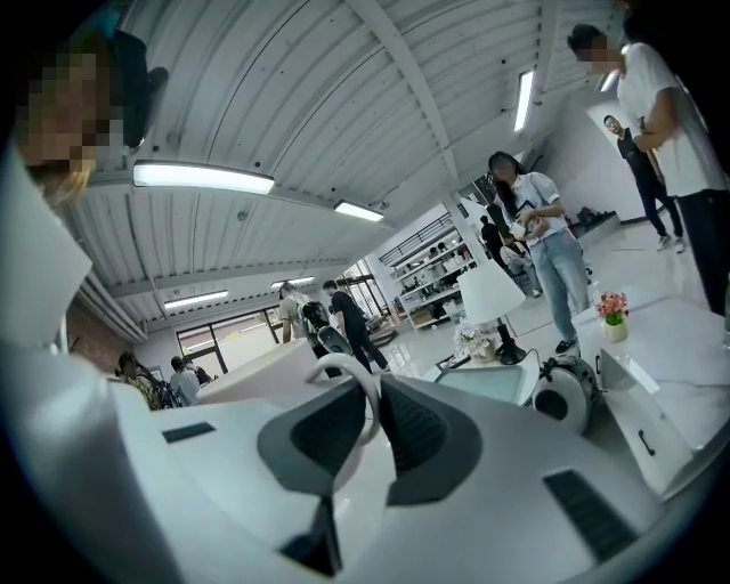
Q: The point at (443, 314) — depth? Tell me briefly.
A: Approximately 3.86 meters.
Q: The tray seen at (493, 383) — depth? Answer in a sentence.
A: That's 0.46 meters.
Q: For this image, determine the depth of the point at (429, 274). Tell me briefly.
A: Looks like 3.67 meters.
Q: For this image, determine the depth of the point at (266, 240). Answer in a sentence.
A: Its depth is about 2.65 meters.
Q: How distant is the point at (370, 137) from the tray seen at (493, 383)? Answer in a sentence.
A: I'd say 2.58 meters.
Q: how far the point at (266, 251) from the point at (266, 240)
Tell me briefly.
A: Just about 0.38 meters.
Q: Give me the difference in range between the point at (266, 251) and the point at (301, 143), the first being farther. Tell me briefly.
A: Around 1.52 meters, I think.
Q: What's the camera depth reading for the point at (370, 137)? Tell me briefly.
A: 1.72 meters or so.
